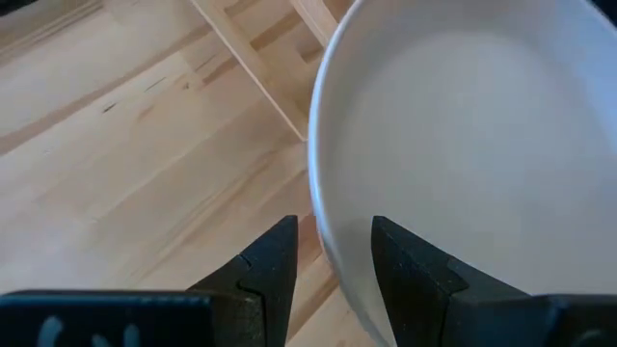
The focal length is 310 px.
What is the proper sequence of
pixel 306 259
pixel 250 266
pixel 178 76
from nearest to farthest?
pixel 250 266 < pixel 178 76 < pixel 306 259

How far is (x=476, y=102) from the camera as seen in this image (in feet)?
0.561

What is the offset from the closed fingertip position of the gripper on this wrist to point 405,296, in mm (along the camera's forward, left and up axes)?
(-31, -14, -11)

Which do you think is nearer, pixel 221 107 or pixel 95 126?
pixel 95 126

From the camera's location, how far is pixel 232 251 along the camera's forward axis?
1.067 feet

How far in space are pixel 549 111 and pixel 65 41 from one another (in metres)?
0.385

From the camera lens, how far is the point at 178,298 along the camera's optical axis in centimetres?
3.5

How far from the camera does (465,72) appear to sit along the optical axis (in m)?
0.170

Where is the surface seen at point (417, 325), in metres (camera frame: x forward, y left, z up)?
(0.072, -0.025, -0.035)

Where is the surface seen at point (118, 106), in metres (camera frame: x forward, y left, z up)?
(0.294, 0.183, 0.066)

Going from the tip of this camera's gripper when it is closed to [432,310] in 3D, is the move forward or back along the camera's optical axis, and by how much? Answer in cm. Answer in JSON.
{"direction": "back", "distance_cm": 4.4}

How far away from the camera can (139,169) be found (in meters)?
0.298

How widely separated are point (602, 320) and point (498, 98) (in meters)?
0.165

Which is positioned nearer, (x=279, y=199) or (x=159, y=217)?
(x=159, y=217)

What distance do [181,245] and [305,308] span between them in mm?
152

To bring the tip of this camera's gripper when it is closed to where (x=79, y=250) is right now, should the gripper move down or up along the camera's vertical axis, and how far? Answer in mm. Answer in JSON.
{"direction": "down", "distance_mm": 47}

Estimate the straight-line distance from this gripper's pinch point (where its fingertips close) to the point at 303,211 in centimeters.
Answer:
25.0

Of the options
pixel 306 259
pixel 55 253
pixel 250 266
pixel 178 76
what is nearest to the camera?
pixel 250 266

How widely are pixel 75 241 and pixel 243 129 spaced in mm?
185

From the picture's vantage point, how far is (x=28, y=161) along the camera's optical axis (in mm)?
266

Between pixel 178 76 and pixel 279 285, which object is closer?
pixel 279 285

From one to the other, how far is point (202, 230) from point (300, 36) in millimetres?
250

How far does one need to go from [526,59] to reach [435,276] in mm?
169

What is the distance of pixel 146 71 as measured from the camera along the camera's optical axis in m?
0.306

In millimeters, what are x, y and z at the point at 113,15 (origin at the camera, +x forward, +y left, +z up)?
(297, 190, 154)

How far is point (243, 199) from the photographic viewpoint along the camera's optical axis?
333 mm

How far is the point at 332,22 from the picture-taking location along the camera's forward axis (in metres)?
0.198
